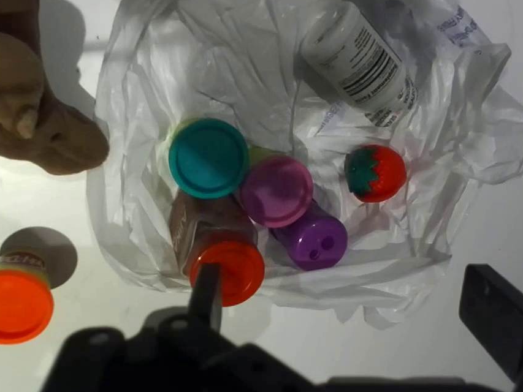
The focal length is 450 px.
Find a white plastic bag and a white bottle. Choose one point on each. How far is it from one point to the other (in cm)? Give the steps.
White plastic bag: at (203, 60), depth: about 30.7 cm
White bottle: at (345, 49), depth: about 28.8 cm
Offset in the image plane: about 9.3 cm
Depth offset = 30.7 - 28.8 = 1.9 cm
Straight-line distance = sqrt(offset in the image plane^2 + depth offset^2) = sqrt(9.3^2 + 1.9^2) = 9.5 cm
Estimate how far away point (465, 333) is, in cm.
50.8
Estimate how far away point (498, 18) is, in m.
0.367
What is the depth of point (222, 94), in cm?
31.9
